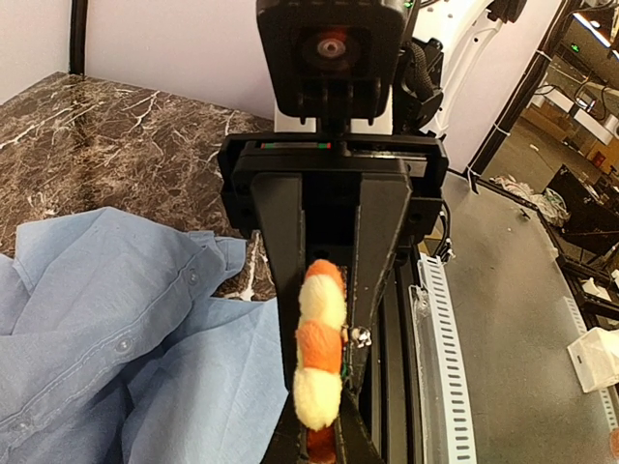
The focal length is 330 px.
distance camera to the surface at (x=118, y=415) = 183mm.
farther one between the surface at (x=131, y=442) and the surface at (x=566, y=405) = The surface at (x=566, y=405).
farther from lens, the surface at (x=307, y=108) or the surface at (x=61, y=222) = The surface at (x=61, y=222).
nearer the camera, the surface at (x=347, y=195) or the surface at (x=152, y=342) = The surface at (x=347, y=195).
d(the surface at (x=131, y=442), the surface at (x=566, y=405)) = 540mm.
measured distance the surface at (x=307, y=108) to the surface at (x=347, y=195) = 45mm.
